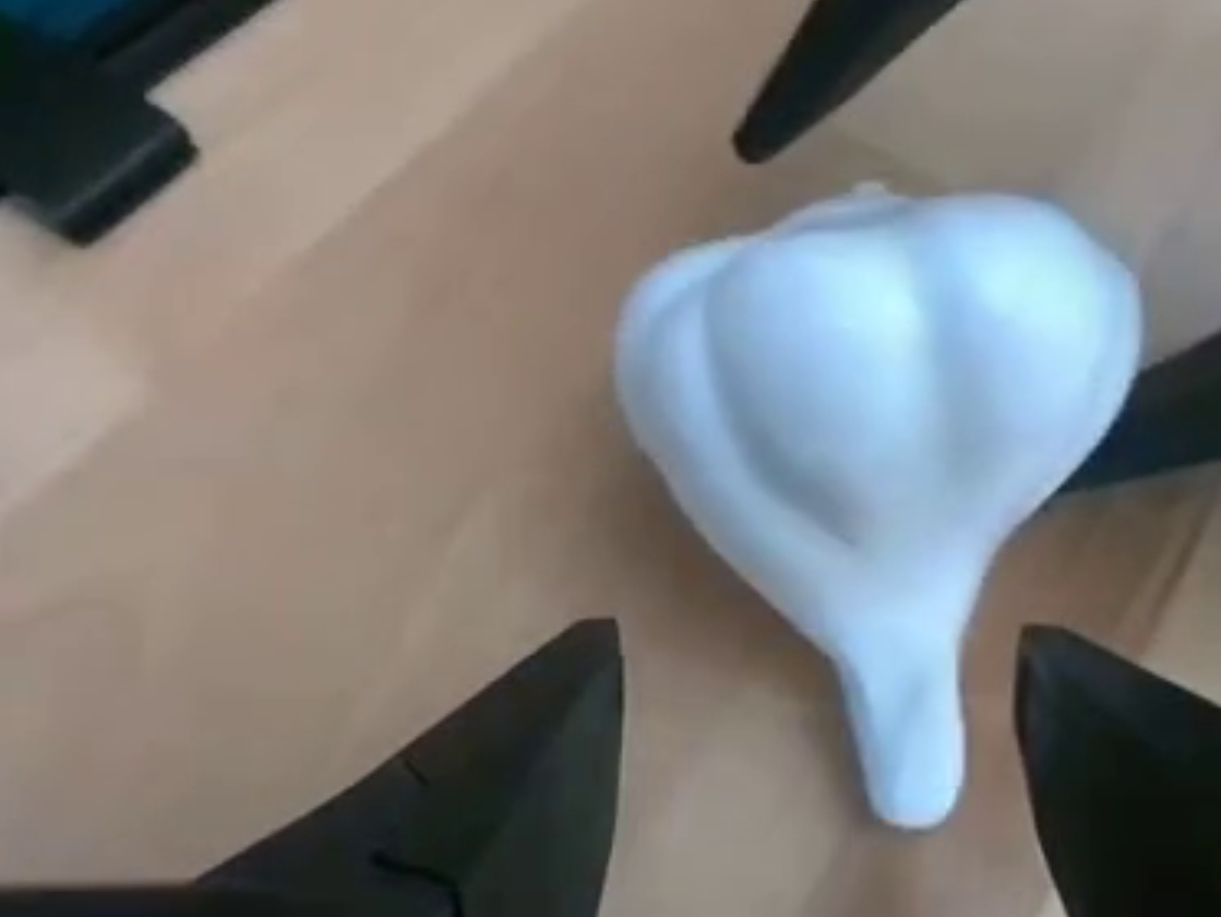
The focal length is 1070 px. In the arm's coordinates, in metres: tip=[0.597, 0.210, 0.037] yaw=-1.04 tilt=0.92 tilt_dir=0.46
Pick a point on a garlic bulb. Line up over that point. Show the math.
Garlic bulb: at (875, 355)
Where the gripper would land: (782, 767)
Offset right in the image ≈ 0.003 m
Offset up in the image ≈ 0.024 m
Image right, in the arm's axes = (cos(yaw), sin(yaw)) = (cos(-1.04), sin(-1.04)) = (0.506, -0.862)
Image up, in the arm's axes = (-sin(yaw), cos(yaw)) = (0.862, 0.506)
Move = offset right * image right + offset up * image up = 0.003 * (0.506, -0.862) + 0.024 * (0.862, 0.506) = (0.022, 0.010) m
Goal = tip + move = (0.597, 0.210) + (0.022, 0.010) = (0.619, 0.220) m
Distance to move = sqrt(0.022^2 + 0.010^2) = 0.024 m
Lined up before the move (within 0.02 m)? 0.024 >= 0.02, so no
